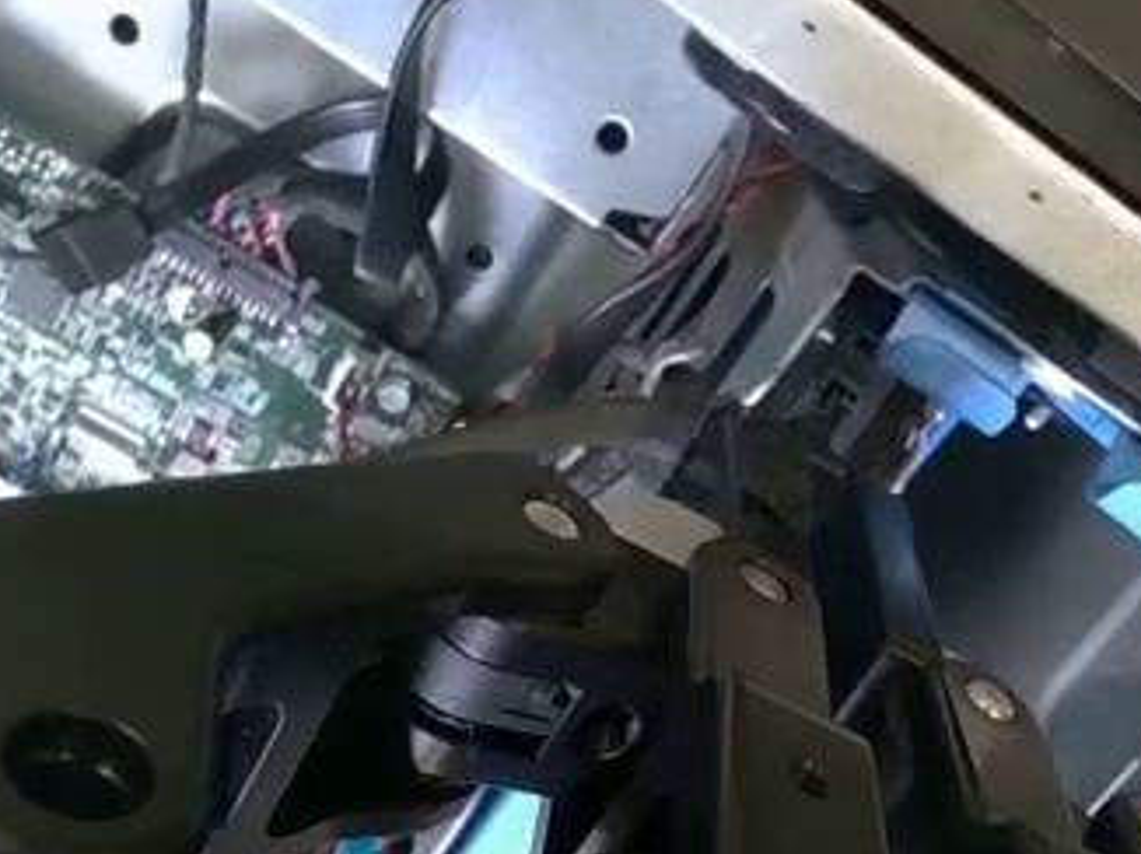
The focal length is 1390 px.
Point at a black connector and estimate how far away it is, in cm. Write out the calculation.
Pixel: (96, 246)
Edge pixels: (46, 267), (146, 227)
Size in pixels = sqrt((146 - 46)^2 + (267 - 227)^2) = 108 px
Actual size ≈ 2.0 cm
Depth = focal length * actual size / size in pixels = 1390 * 2.0 / 108 = 25.7 cm
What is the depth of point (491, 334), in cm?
30.5
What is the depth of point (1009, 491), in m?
0.255
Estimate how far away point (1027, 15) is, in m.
0.132
